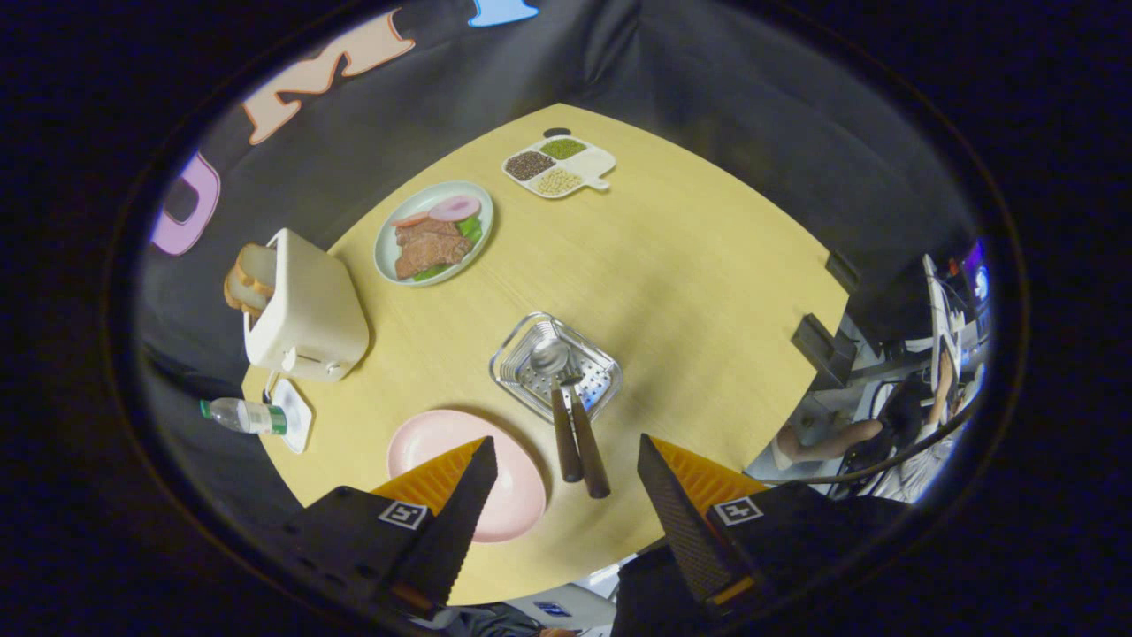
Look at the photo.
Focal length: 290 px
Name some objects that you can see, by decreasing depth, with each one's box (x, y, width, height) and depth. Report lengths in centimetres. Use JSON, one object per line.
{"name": "white divided dish", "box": [501, 135, 115, 64], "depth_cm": 40.2}
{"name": "pink onion slice", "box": [428, 195, 52, 27], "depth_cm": 38.4}
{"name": "white divided dish", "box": [373, 181, 120, 106], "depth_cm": 36.5}
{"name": "cooked meat", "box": [396, 219, 65, 27], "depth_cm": 35.4}
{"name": "cooked meat", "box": [395, 233, 77, 46], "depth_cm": 33.3}
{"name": "pink plate", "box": [387, 410, 159, 133], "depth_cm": 27.5}

